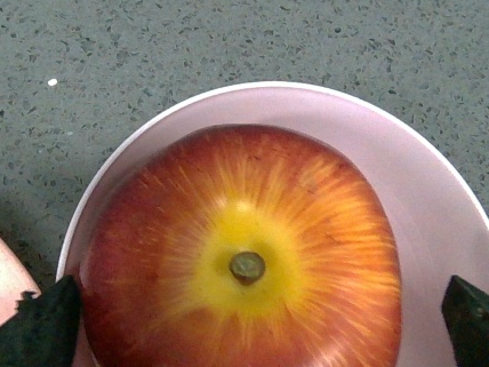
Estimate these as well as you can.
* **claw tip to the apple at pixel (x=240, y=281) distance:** 0.6 inches
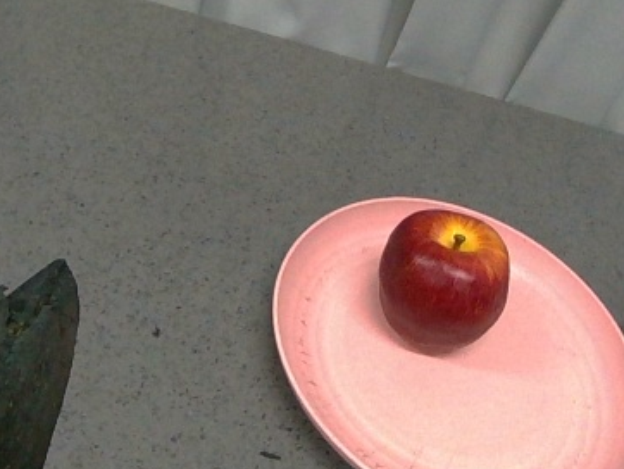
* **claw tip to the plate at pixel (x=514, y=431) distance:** 13.3 inches
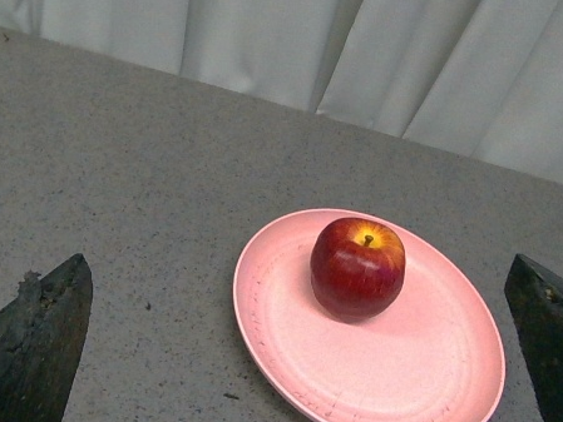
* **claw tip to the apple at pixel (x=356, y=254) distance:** 11.5 inches
